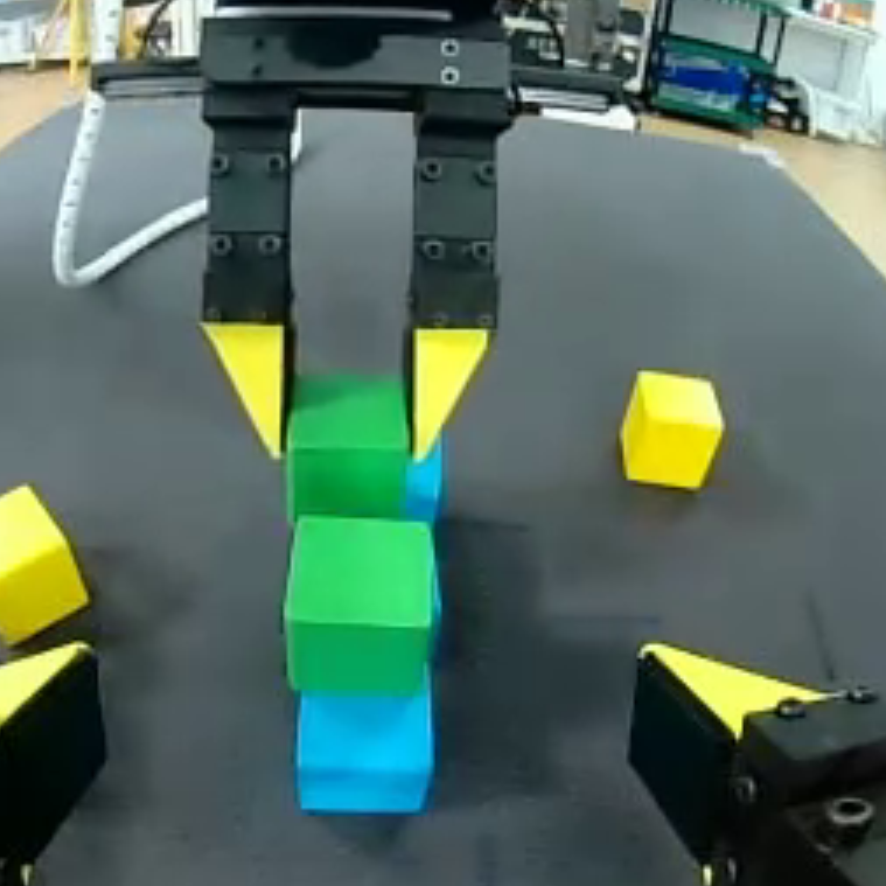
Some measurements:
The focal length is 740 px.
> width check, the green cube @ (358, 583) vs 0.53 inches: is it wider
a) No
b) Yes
b)
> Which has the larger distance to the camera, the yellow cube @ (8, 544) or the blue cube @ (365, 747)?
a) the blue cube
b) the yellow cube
b)
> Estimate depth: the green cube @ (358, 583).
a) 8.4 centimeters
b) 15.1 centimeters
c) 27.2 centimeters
b)
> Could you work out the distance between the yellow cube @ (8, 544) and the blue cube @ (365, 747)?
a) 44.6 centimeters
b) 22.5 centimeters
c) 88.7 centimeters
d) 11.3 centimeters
d)
